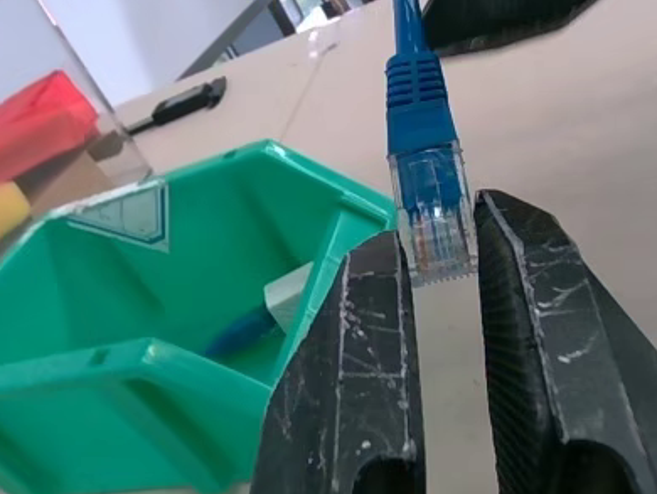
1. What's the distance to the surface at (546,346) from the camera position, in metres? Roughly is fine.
0.06
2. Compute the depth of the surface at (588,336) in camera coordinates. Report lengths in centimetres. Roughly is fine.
6
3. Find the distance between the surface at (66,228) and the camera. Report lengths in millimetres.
311
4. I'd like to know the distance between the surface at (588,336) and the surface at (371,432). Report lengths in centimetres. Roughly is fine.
2
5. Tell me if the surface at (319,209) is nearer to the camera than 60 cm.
yep
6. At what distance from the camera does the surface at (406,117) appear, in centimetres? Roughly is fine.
11
